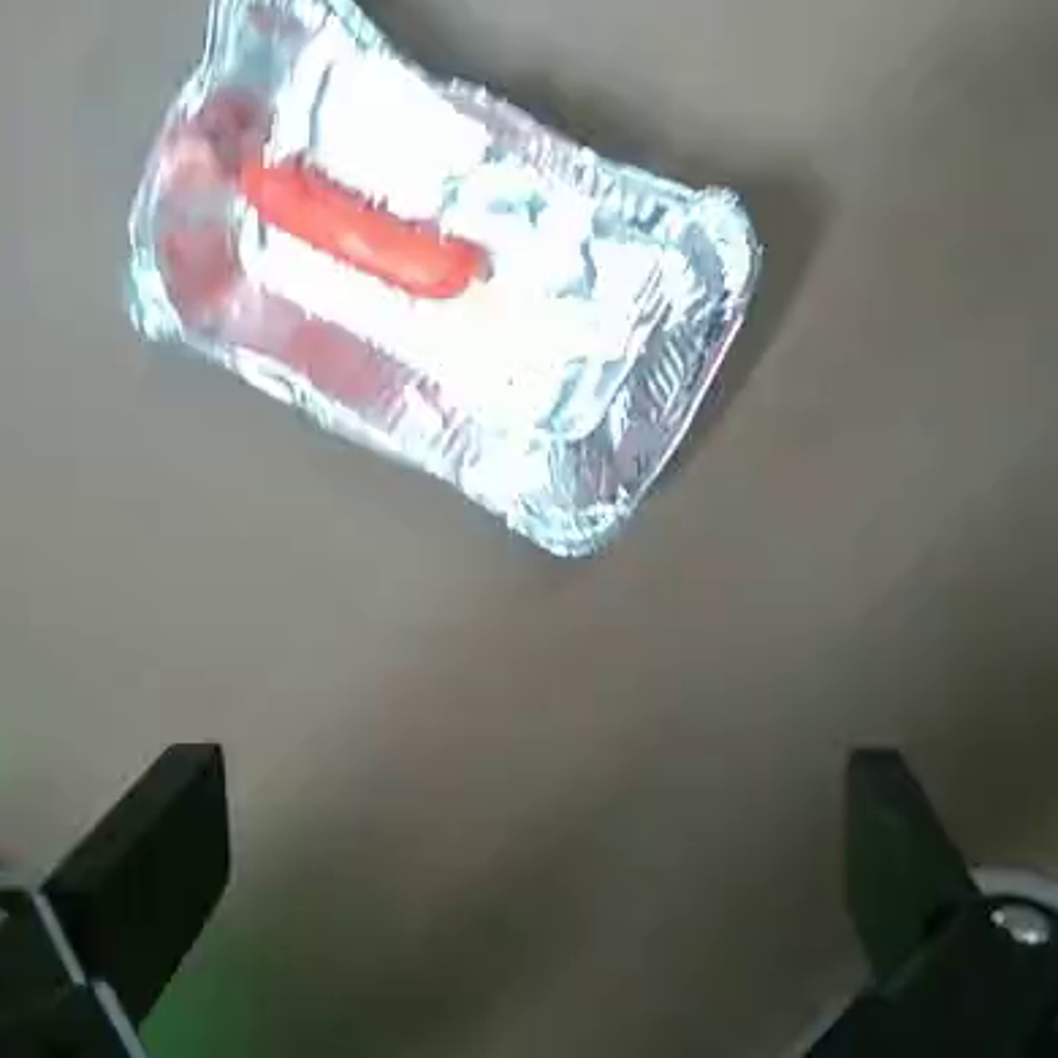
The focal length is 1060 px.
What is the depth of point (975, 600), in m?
0.47
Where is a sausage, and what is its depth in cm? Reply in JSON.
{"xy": [410, 256], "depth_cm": 42.9}
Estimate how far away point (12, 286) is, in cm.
46.3
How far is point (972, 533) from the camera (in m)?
0.46
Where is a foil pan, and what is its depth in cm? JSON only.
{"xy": [476, 297], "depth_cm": 43.6}
